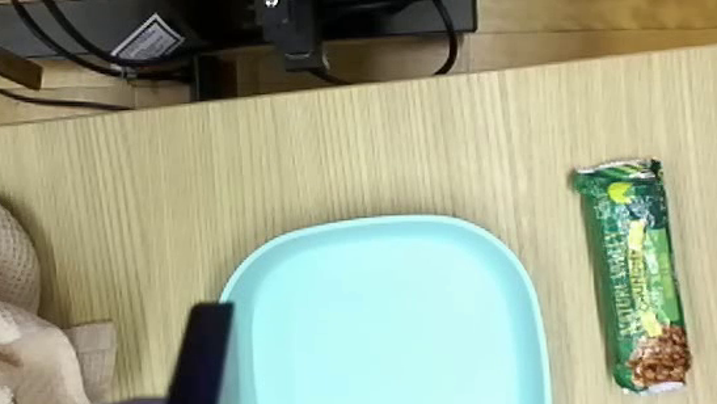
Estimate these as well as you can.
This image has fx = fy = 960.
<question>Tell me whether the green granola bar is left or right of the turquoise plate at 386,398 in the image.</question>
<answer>right</answer>
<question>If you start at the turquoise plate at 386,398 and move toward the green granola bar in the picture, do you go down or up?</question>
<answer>up</answer>
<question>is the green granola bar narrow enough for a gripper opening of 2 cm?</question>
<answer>No.</answer>
